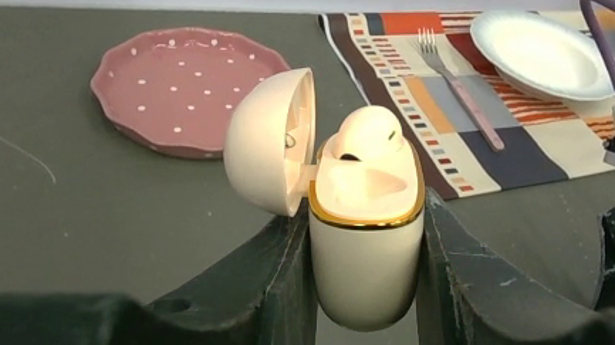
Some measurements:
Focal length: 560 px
**Does the pale earbud surpass 0.04m in width? Yes or no?**
No

**depth from camera for the glossy cream gold-rimmed charging case
Tell me briefly.**
I'd estimate 0.108m.

**Please give distance of the pale earbud at (371, 135) from the glossy cream gold-rimmed charging case at (364, 200). Tell me briefly.**
Somewhere around 0.021m.

